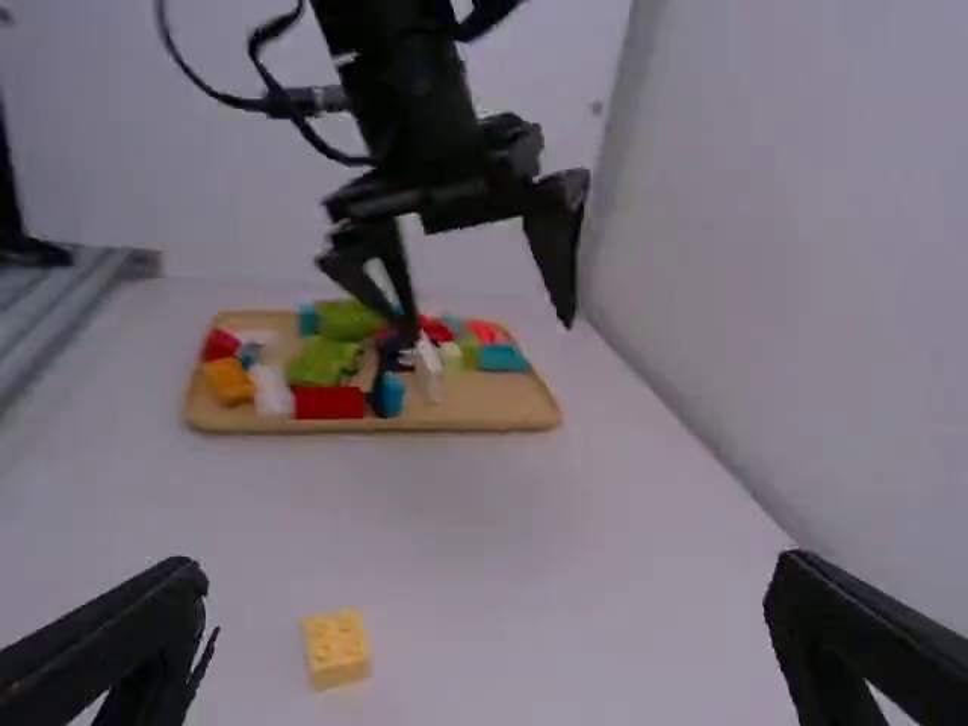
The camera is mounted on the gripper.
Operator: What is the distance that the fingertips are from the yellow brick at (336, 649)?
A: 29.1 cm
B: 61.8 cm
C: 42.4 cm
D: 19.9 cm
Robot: A
